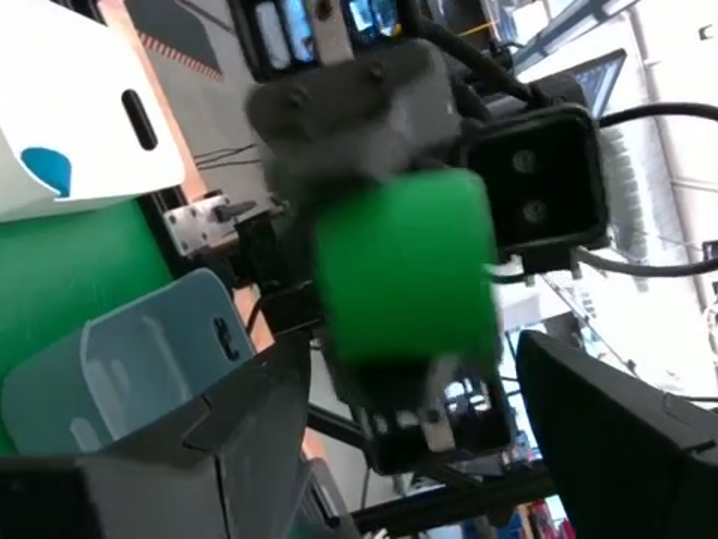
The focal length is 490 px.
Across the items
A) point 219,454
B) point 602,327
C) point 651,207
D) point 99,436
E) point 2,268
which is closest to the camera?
point 219,454

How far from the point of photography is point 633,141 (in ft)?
12.317

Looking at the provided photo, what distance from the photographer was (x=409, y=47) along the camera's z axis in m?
0.135

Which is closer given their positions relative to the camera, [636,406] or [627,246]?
[636,406]

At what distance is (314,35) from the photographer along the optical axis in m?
0.149

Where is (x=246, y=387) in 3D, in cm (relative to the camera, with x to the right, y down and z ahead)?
(-1.8, 1.9, 7.7)

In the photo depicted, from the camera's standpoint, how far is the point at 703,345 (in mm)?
3693

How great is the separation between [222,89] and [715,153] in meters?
3.393

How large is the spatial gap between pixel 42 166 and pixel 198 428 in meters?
0.386

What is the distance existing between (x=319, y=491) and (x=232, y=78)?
3.487 m

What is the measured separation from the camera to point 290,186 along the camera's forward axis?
0.101 metres

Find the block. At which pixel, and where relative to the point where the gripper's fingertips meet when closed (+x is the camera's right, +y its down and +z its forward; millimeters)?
[406, 270], offset (-3, -20, -22)

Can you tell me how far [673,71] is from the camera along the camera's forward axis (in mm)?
3356

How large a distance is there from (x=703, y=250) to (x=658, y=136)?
3.061ft

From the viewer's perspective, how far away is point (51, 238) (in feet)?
1.235

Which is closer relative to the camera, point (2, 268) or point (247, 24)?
point (247, 24)

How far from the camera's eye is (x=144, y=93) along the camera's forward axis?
44.3 centimetres

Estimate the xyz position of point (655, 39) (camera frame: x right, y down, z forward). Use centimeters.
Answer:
(211.1, -163.3, 340.3)
